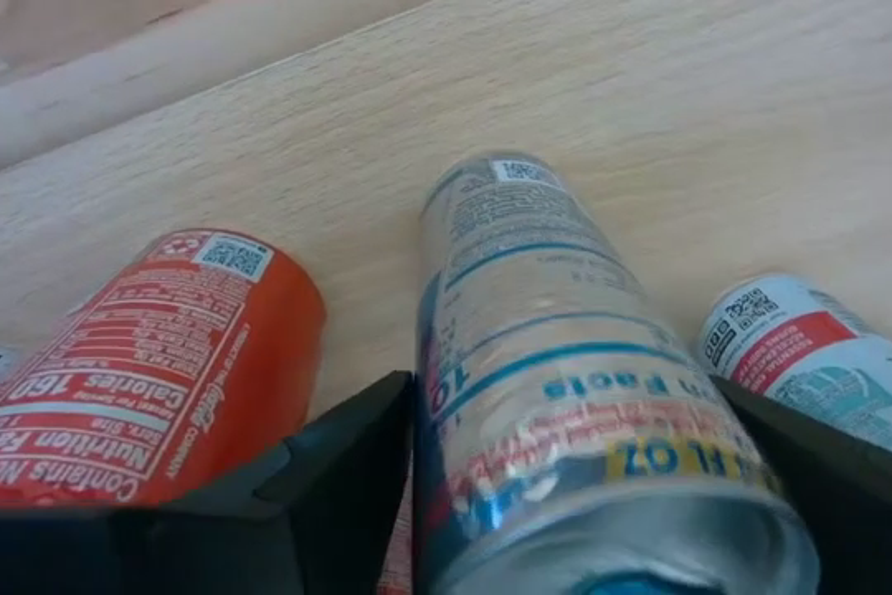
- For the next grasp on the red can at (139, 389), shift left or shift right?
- It's left for the red can at (139, 389).
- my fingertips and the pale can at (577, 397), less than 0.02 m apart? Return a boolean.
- False
